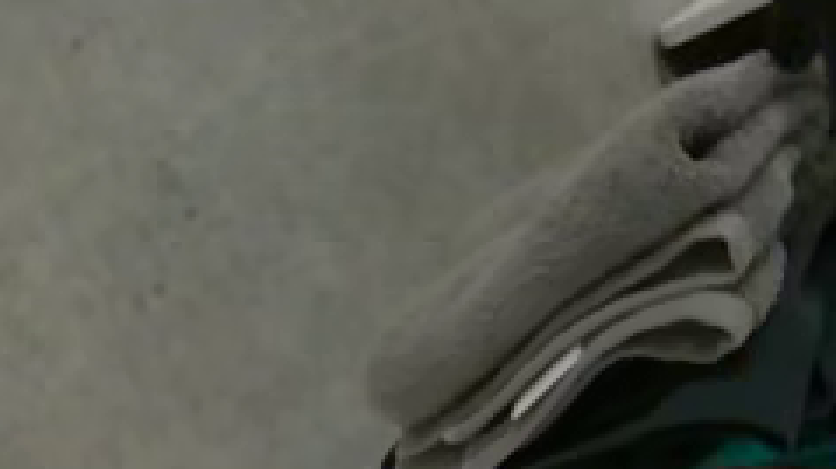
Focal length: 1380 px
At its longest, the grey terry-cloth towel located at [701, 138] measures roughly 9 inches.
In reality, the grey terry-cloth towel located at [701, 138] is 2 inches wide.
